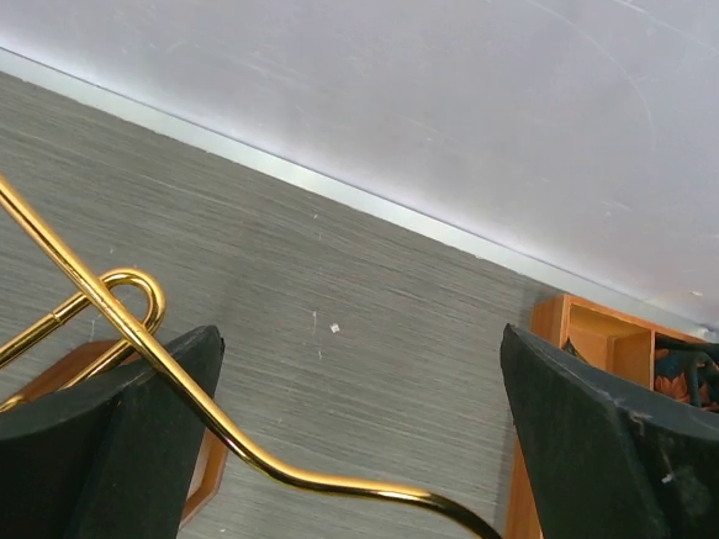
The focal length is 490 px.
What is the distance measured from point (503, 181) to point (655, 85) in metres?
0.130

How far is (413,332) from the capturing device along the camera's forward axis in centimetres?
40.3

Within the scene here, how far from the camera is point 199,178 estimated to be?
1.304ft

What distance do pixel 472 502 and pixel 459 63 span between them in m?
0.318

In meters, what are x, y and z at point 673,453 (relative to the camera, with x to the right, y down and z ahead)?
(0.043, 0.025, 0.065)

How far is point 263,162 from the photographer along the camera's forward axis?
41.9 centimetres

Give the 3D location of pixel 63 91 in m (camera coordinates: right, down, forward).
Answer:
(-0.240, -0.144, 0.394)

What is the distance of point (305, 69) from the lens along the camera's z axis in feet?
1.086

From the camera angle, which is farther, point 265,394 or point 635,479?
point 265,394

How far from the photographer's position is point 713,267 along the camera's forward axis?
1.308ft

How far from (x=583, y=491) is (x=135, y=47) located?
1.309 ft

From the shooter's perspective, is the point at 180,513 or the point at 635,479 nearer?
the point at 635,479

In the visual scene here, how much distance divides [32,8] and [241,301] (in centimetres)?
25.8

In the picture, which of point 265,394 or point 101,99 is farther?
point 101,99

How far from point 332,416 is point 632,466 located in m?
0.309

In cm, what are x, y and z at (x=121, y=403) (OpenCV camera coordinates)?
(-4.5, 2.5, 9.1)

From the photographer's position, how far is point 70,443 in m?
0.076

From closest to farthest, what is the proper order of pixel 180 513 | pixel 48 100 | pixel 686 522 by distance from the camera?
pixel 686 522, pixel 180 513, pixel 48 100

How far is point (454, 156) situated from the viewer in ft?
1.207

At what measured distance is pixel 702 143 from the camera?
11.36 inches

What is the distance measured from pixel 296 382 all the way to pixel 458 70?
0.244 m

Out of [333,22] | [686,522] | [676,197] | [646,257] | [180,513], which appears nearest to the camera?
[686,522]

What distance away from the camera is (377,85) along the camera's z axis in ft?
1.065
